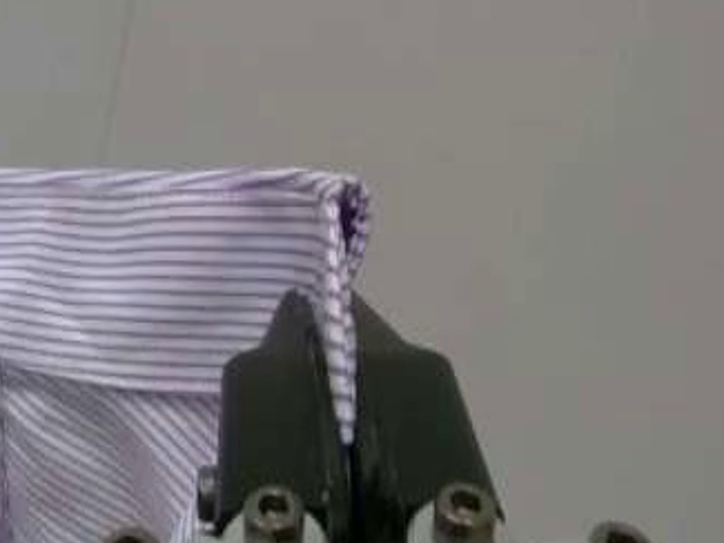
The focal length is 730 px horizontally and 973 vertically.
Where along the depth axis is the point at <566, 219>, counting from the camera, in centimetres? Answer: 58
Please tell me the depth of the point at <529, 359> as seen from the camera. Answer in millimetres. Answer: 600
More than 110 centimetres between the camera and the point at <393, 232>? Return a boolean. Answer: false
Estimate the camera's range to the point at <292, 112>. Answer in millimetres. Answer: 587
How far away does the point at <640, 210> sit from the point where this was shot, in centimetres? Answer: 58
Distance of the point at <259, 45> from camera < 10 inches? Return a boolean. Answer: false
